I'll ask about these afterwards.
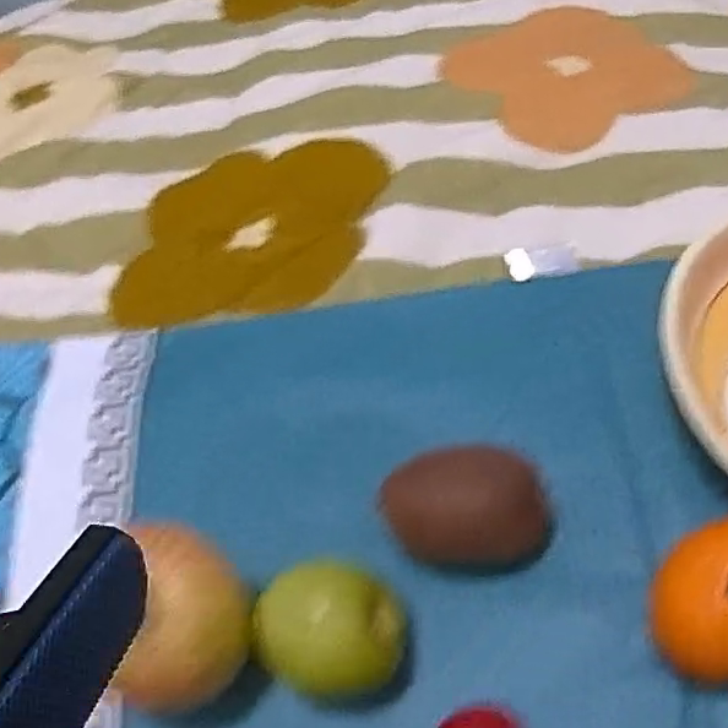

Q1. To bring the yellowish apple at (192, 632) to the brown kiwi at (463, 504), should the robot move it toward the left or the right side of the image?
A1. Right

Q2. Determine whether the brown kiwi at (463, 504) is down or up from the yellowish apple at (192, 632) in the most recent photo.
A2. Up

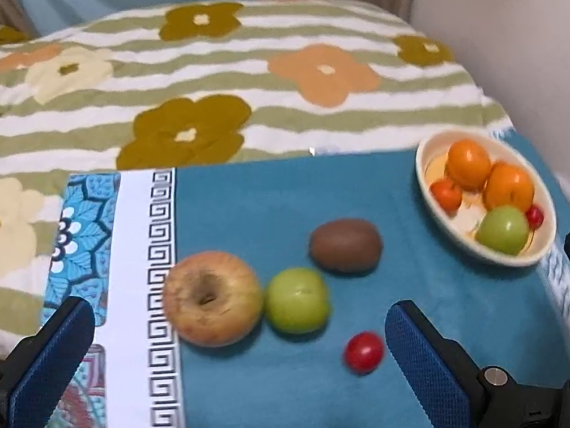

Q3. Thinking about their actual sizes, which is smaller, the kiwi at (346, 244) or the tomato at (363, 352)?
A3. The tomato

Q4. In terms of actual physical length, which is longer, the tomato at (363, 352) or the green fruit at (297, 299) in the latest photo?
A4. The green fruit

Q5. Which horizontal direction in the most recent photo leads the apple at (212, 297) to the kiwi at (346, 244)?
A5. Right

